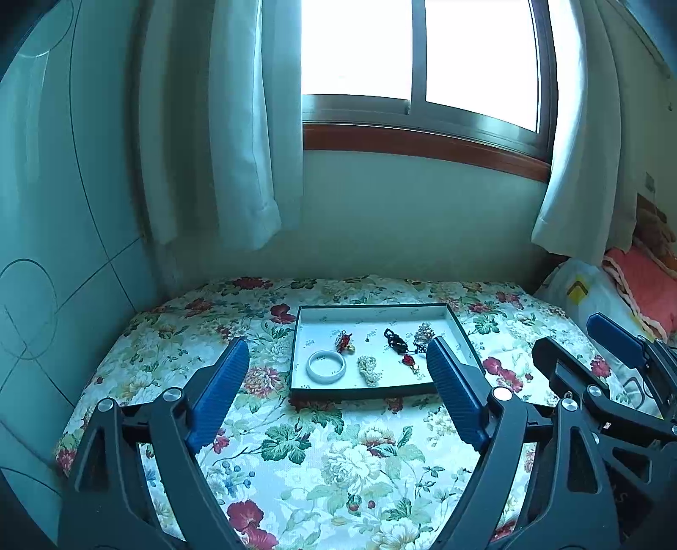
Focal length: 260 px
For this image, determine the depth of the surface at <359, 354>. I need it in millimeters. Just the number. 468
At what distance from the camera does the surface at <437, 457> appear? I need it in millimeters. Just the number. 283
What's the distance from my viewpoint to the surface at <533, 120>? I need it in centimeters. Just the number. 63.7
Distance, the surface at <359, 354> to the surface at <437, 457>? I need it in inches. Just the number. 9.4
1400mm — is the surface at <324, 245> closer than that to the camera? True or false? True.
